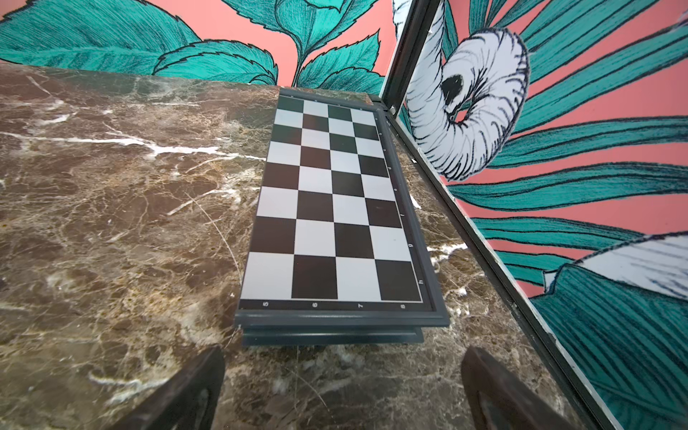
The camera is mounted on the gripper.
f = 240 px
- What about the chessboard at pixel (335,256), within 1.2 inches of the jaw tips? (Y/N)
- N
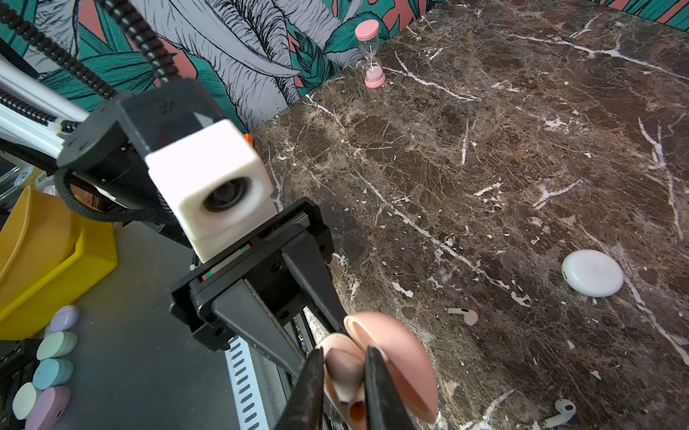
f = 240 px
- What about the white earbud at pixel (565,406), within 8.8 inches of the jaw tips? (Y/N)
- N
